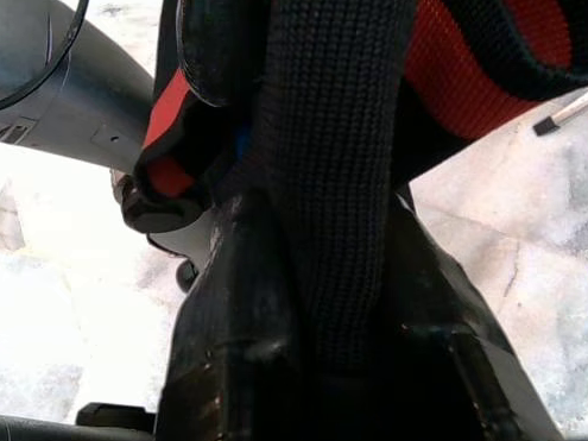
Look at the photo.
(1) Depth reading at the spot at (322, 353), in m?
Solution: 0.062 m
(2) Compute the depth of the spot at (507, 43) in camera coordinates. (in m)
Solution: 0.064 m
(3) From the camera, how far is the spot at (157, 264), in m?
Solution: 0.810 m
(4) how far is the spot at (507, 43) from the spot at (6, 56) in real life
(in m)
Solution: 0.282 m
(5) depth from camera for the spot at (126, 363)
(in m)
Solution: 0.760 m
